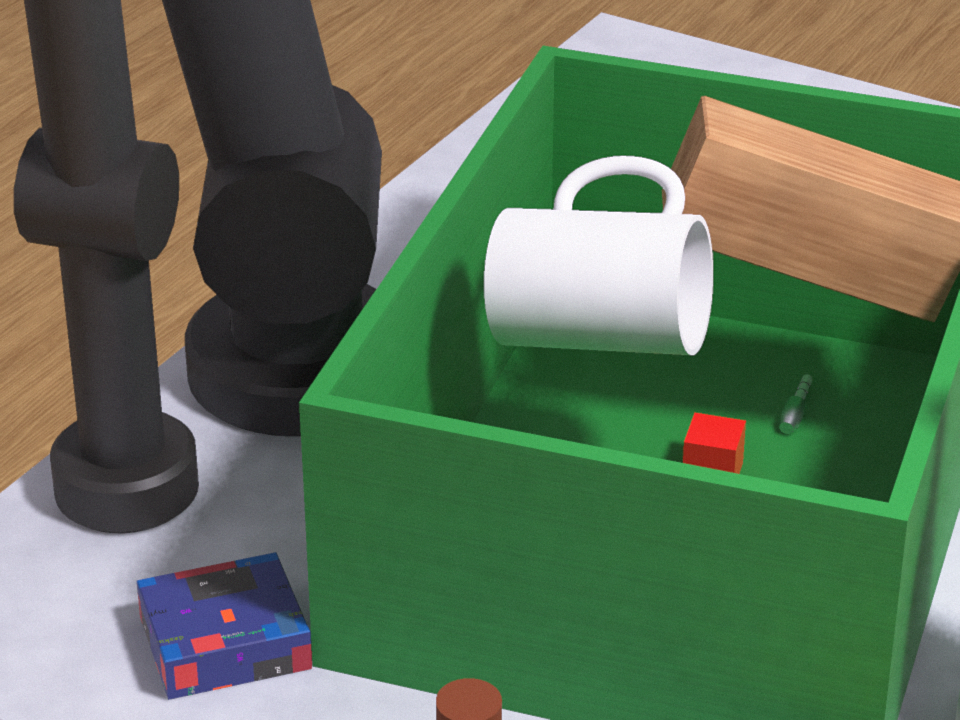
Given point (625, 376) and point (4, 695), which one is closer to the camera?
point (4, 695)

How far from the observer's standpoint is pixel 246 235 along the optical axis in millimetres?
1455

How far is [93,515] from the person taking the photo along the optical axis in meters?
1.438

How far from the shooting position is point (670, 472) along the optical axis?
3.968 ft

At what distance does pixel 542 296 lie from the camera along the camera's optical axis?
1352 mm

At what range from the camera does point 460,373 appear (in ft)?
4.874

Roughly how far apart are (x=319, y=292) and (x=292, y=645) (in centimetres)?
23.4

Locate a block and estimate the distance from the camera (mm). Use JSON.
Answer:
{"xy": [821, 209], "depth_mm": 1388}

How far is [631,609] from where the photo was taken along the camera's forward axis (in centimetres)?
126.0

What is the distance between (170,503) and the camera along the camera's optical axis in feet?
4.741

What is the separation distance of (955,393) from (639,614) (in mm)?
200

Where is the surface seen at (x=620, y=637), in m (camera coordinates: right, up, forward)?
(0.070, -0.137, 1.273)

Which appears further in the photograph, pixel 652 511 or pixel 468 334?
pixel 468 334

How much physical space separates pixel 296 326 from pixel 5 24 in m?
2.045

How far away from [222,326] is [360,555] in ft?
0.988

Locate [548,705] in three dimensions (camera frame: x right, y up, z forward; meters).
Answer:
(0.035, -0.177, 1.313)

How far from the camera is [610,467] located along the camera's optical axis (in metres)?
1.217

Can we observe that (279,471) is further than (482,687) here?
Yes
